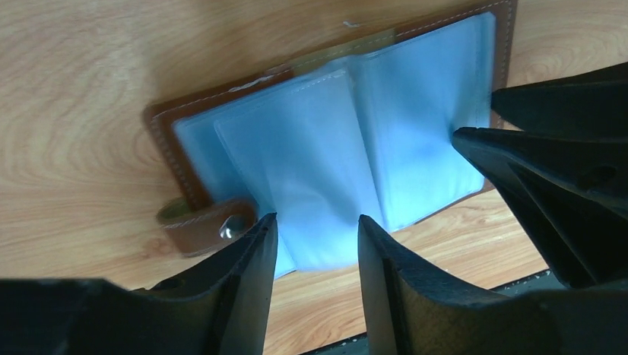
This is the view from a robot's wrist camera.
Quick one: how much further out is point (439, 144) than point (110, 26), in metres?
about 0.051 m

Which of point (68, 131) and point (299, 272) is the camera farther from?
point (299, 272)

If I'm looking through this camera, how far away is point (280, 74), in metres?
about 0.128 m

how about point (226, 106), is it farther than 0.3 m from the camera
nope

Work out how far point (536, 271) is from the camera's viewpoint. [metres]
about 0.258 m

